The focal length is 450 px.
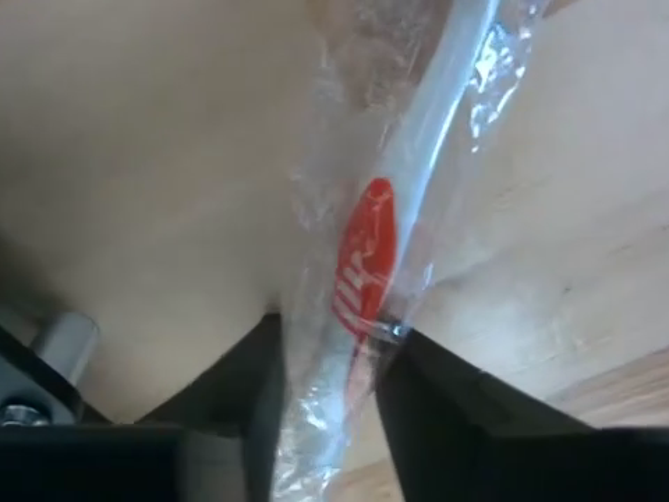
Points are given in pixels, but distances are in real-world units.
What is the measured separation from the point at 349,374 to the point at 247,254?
0.108 ft

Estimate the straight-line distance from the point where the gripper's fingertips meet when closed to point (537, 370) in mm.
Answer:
54

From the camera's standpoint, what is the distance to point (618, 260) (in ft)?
0.333

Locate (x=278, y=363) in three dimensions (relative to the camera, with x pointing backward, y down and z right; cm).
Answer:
(-8.2, 2.1, -1.1)

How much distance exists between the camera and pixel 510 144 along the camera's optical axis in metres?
0.083

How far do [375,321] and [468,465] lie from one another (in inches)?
1.30

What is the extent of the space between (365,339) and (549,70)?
0.057 m

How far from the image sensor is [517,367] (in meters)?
0.118

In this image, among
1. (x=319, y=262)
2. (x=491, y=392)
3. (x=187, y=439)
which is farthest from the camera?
(x=319, y=262)

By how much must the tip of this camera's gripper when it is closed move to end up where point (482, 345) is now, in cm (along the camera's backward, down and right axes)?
(-0.3, 0.3, 3.6)

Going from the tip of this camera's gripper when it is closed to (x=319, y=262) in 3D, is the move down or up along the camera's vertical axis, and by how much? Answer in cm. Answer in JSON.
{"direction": "up", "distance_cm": 1.8}

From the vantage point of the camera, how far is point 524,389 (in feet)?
0.406

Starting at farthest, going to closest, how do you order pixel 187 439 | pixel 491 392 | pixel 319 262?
pixel 319 262 > pixel 491 392 > pixel 187 439

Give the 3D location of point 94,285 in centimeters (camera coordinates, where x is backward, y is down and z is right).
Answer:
(-9.3, 0.7, -5.2)

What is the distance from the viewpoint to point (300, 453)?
106mm

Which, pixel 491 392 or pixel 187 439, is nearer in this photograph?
pixel 187 439

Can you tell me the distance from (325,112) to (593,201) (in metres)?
0.056

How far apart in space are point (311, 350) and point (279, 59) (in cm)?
5.7

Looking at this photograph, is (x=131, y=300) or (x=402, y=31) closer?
(x=402, y=31)

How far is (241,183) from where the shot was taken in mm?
83

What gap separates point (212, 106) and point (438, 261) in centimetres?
5.5

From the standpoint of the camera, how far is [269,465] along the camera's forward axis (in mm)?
78

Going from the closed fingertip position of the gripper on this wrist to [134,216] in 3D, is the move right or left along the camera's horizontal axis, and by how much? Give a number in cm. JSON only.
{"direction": "left", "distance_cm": 3.9}

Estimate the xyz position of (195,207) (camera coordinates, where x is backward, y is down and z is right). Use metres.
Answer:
(-0.085, -0.008, -0.027)

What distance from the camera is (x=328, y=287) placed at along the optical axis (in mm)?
90

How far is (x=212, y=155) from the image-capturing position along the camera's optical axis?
8.0cm

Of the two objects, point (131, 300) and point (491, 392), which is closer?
point (491, 392)
